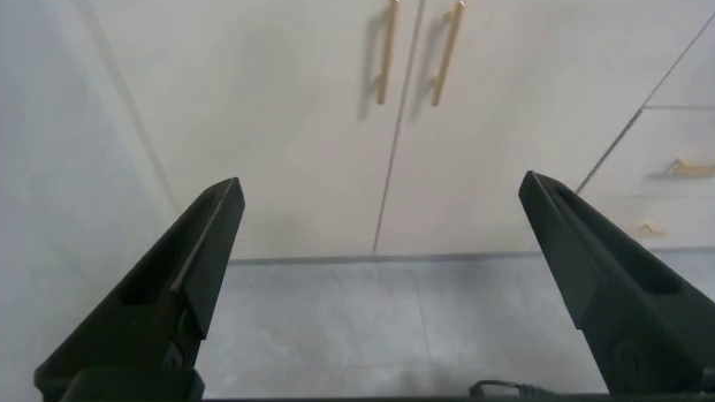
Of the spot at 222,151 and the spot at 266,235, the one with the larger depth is the spot at 266,235.
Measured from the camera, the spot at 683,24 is 49.3 centimeters away.
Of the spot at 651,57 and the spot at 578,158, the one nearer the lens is the spot at 651,57.
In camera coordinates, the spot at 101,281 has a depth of 52.2 centimeters.
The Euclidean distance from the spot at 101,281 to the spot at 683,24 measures 85.3 centimeters.
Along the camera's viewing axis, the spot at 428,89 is 53.9 centimeters out.
